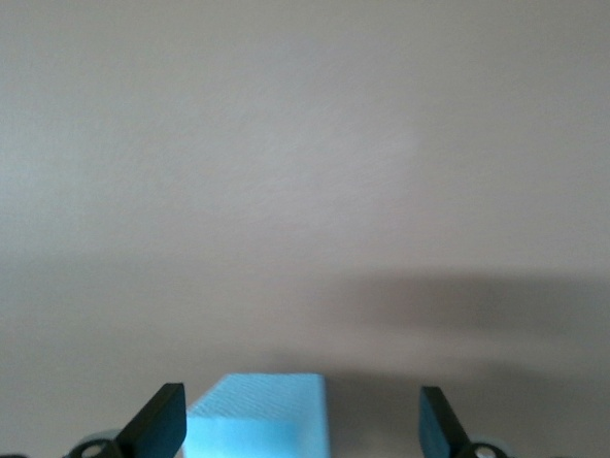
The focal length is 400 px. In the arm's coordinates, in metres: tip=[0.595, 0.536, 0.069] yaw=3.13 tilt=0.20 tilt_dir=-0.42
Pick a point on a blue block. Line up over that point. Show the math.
Blue block: pixel (258, 440)
Where the gripper would land: (335, 345)
Offset right in the picture ≈ -0.025 m
Offset up in the picture ≈ -0.026 m
Picture right, in the arm's axes = (cos(yaw), sin(yaw)) = (cos(3.13), sin(3.13)) = (-1.000, 0.012)
Picture up, in the arm's axes = (-sin(yaw), cos(yaw)) = (-0.012, -1.000)
Move = offset right × picture right + offset up × picture up = -0.025 × (-1.000, 0.012) + (-0.026) × (-0.012, -1.000) = (0.025, 0.026) m
Target = tip + move = (0.595, 0.536) + (0.025, 0.026) = (0.620, 0.562) m
Length of the move = √(0.025² + 0.026²) = 0.036 m
Lined up already (within 0.02 m)? 0.036 ≥ 0.02, so no
